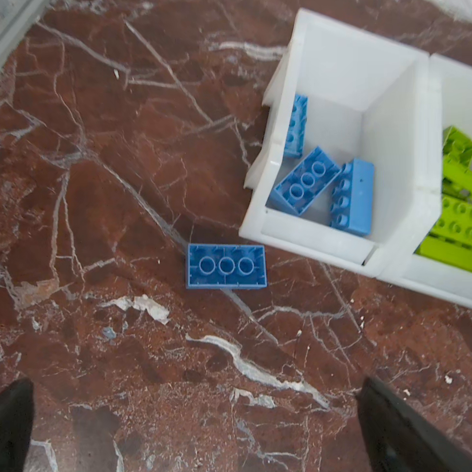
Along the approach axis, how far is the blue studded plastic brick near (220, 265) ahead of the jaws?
roughly 16.3 centimeters
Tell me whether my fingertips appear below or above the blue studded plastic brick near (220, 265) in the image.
below
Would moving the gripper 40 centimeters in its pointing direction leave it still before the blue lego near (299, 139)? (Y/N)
N
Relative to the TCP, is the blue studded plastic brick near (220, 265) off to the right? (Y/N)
Y
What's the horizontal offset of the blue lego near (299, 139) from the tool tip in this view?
right by 10.5 centimeters
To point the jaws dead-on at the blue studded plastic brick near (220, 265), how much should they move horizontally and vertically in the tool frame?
right by 2.4 centimeters / down by 7.1 centimeters
